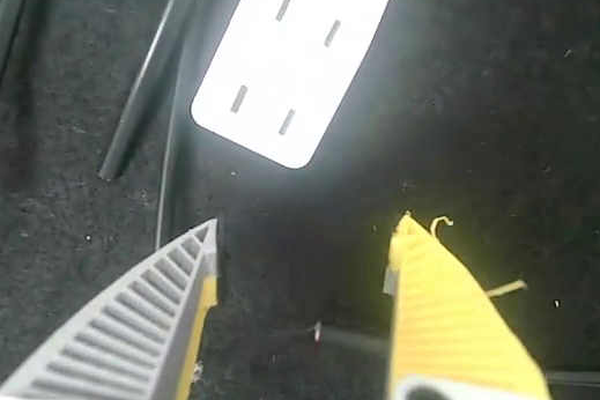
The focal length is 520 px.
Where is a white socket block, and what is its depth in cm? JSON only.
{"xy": [294, 44], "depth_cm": 11.2}
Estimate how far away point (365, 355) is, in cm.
15.7
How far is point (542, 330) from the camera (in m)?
0.16
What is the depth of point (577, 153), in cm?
14.5
